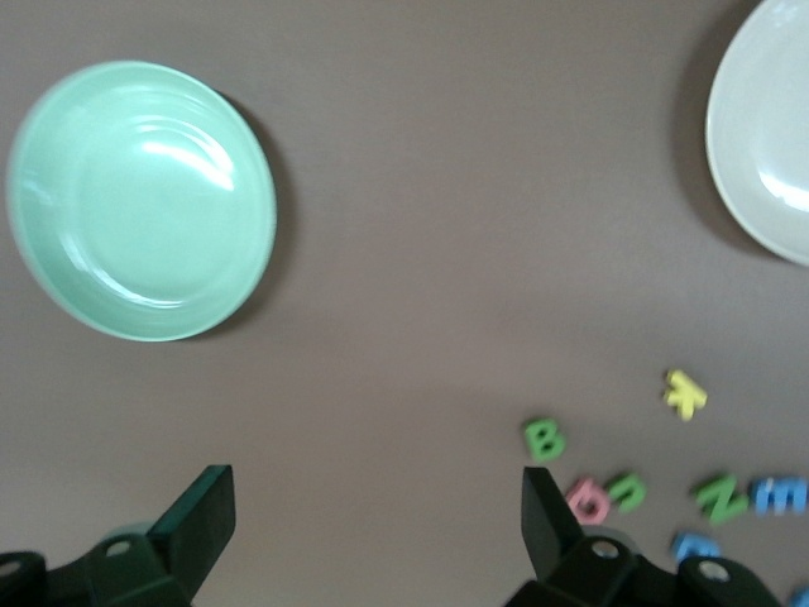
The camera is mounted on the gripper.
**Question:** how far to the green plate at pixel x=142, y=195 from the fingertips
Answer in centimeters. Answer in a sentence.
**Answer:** From the fingertips, the distance to the green plate at pixel x=142, y=195 comes to 32.3 centimeters.

